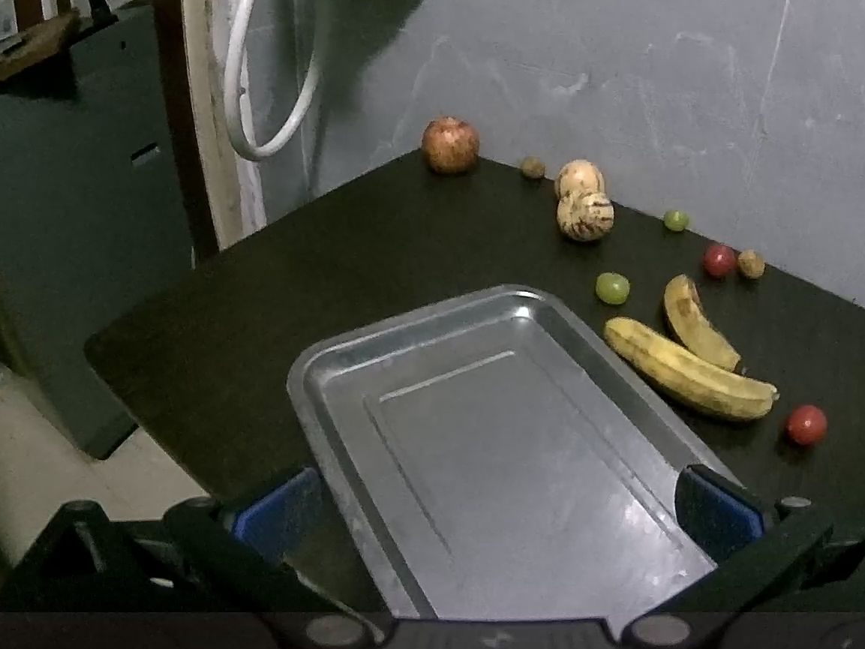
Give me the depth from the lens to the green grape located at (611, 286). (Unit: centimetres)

42.9 centimetres

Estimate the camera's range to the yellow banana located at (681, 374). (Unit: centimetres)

34.3 centimetres

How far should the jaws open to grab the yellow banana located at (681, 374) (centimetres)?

3.1 centimetres

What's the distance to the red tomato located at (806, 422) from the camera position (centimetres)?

32.7 centimetres

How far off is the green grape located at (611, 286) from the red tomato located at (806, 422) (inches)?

7.2 inches

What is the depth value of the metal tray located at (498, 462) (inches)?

12.5 inches

